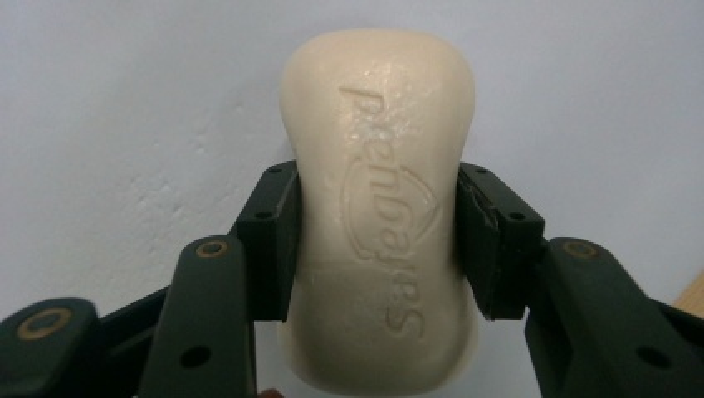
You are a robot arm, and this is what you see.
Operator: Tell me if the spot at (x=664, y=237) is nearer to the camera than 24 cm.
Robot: yes
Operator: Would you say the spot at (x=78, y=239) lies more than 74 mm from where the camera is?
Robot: yes
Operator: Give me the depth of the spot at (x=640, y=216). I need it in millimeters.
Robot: The spot at (x=640, y=216) sits about 134 mm away.
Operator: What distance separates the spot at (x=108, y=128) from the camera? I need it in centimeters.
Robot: About 12.3 cm from the camera.
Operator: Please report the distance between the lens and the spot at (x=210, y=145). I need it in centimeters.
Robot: Somewhere near 12.5 cm.
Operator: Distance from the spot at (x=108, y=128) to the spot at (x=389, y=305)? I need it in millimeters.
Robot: Approximately 112 mm.
